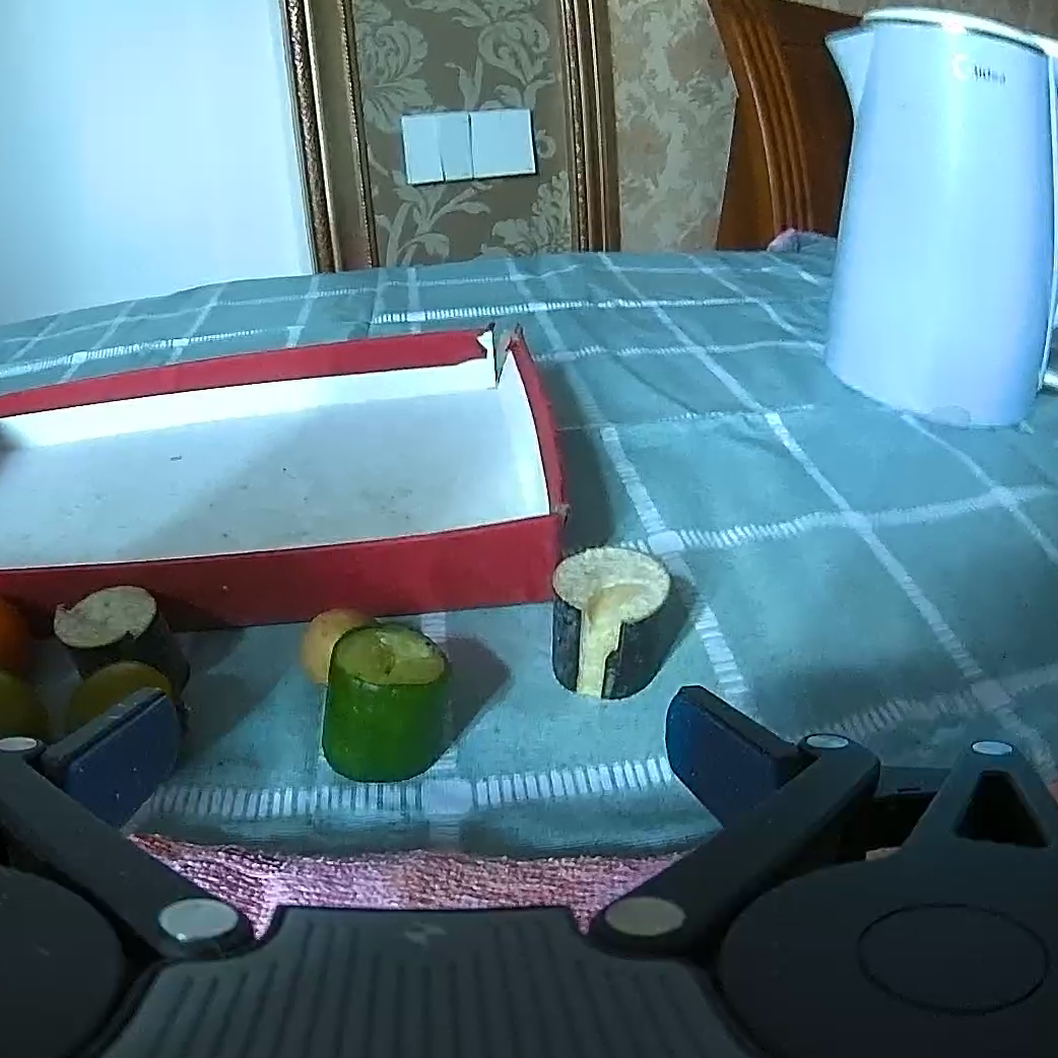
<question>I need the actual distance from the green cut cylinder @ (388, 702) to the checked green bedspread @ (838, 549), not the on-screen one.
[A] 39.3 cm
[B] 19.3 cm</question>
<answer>B</answer>
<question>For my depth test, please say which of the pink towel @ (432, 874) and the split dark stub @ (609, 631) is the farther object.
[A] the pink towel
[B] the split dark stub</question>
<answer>B</answer>
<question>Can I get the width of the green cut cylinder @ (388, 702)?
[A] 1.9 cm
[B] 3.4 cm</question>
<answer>B</answer>
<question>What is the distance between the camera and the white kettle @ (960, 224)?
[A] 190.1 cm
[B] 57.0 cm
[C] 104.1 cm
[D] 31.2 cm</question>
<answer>D</answer>
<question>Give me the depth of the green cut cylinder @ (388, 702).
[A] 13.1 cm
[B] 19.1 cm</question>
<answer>B</answer>
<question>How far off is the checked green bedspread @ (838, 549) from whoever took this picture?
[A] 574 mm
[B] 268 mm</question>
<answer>B</answer>
